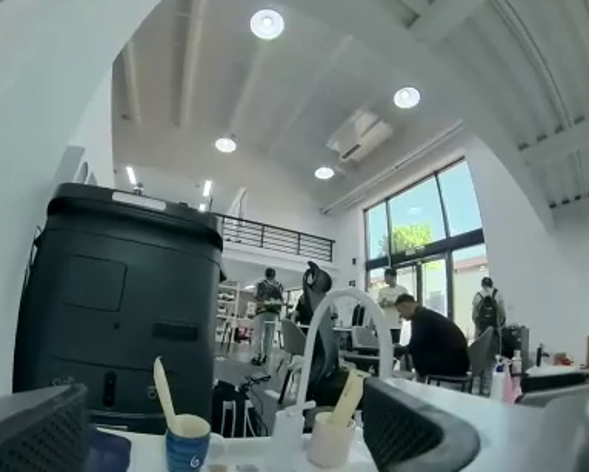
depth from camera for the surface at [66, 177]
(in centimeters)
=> Approximately 117 centimetres.
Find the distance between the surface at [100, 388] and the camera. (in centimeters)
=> Approximately 33 centimetres.
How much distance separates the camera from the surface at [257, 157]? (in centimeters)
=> Approximately 648 centimetres.
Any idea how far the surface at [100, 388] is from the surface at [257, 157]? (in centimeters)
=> Approximately 669 centimetres.
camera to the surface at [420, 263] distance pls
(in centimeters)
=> Approximately 544 centimetres.
